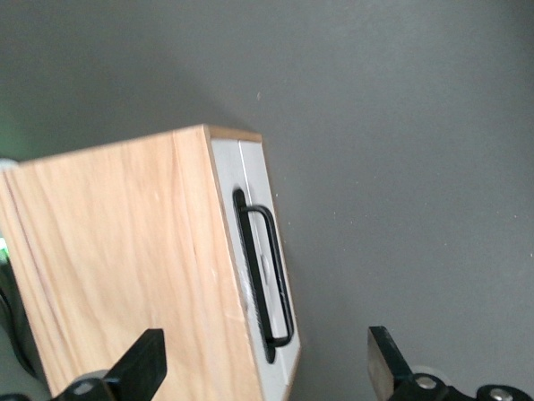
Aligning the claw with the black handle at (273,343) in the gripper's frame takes 0.8cm left and 10.2cm down.
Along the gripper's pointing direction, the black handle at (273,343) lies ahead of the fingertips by 23.1cm.
